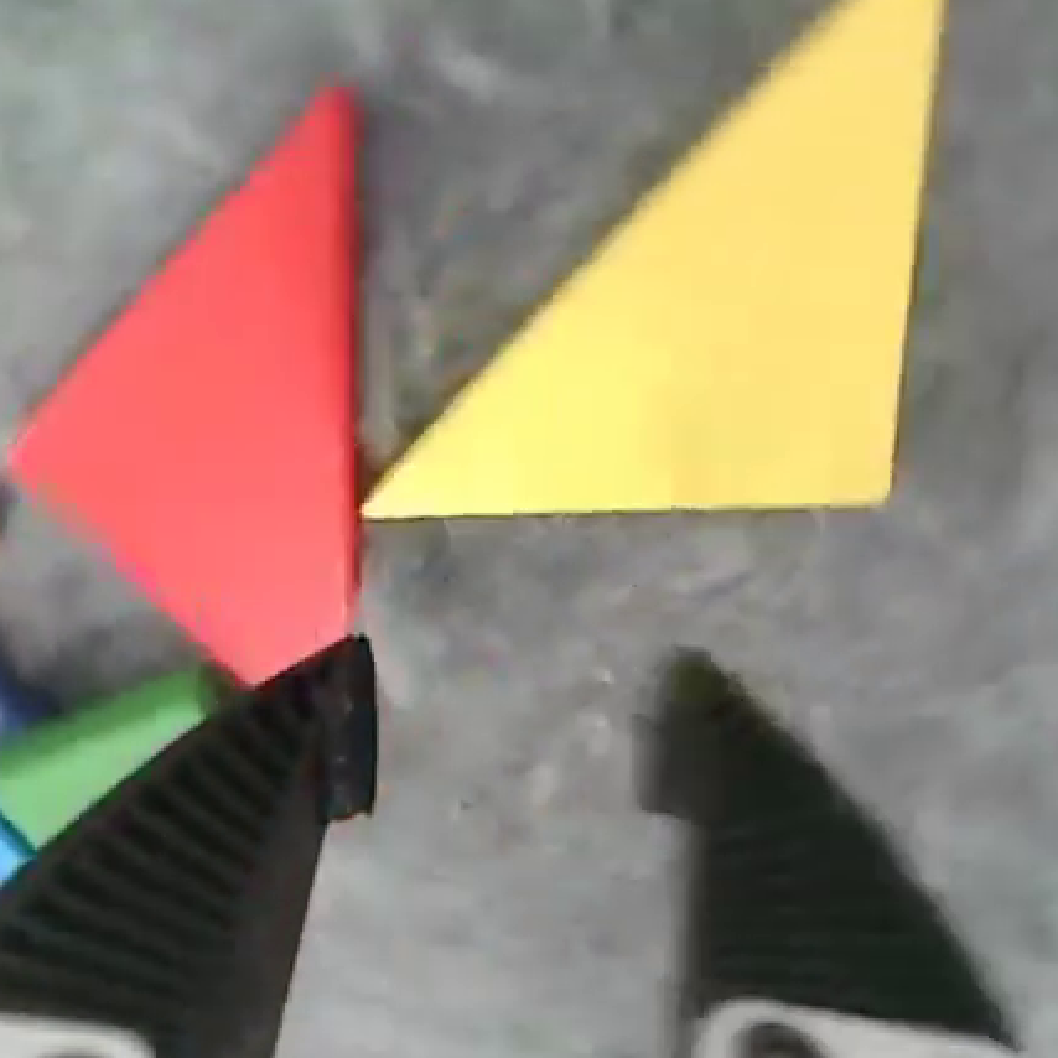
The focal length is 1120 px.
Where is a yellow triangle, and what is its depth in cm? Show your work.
Location: (712, 365)
Edge pixels: (639, 205), (893, 445)
Size in the image = sqrt((893 - 639)^2 + (445 - 205)^2) = 349 px
Actual size: about 4.5 cm
Depth = focal length * actual size / size in the image = 1120 * 4.5 / 349 = 14.4 cm
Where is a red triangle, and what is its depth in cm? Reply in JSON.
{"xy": [194, 442], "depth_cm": 15.5}
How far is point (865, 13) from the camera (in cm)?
12.8
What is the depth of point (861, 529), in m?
0.156
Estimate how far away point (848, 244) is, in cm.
13.7
